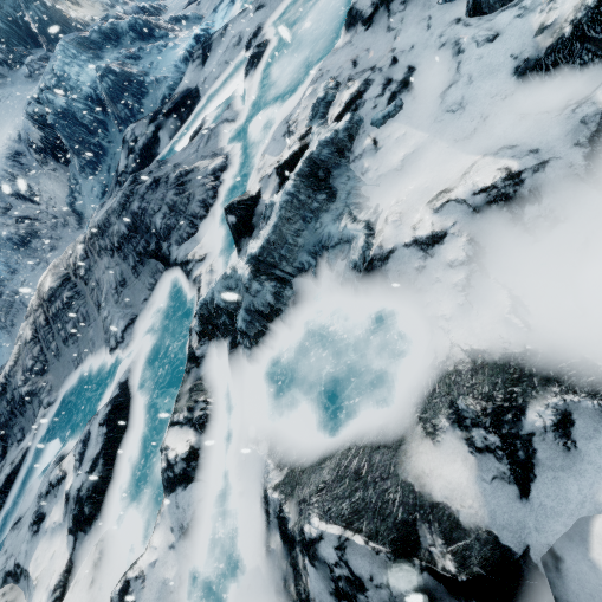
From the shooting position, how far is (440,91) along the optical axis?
479 cm

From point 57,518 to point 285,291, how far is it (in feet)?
21.3

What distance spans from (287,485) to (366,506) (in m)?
1.10

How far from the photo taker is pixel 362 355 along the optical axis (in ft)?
14.5

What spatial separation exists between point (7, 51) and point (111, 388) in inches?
1298

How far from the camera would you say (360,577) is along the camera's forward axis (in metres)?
2.81

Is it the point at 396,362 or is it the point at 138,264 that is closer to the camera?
the point at 396,362

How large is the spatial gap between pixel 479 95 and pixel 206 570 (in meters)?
6.44

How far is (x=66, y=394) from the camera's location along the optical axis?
10.9 m

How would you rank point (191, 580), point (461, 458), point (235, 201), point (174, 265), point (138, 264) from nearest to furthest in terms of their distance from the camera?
point (461, 458) < point (191, 580) < point (235, 201) < point (174, 265) < point (138, 264)

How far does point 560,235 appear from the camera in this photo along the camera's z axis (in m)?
3.22

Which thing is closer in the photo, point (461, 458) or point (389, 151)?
point (461, 458)

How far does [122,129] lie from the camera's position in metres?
19.5

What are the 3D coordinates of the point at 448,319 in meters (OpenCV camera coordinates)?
(1.39, 0.17, 3.58)

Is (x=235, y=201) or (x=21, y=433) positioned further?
(x=21, y=433)

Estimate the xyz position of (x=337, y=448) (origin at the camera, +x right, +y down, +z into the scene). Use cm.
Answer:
(36, 144, 381)

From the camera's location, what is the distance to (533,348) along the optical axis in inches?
117

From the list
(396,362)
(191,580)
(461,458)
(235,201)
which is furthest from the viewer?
(235,201)

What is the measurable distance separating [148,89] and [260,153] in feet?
47.7

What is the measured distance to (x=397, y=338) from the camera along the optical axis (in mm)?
4114

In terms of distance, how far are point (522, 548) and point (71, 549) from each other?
282 inches

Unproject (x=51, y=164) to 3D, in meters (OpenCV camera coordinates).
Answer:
(-14.37, -7.88, 21.41)

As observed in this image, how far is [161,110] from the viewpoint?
1559cm
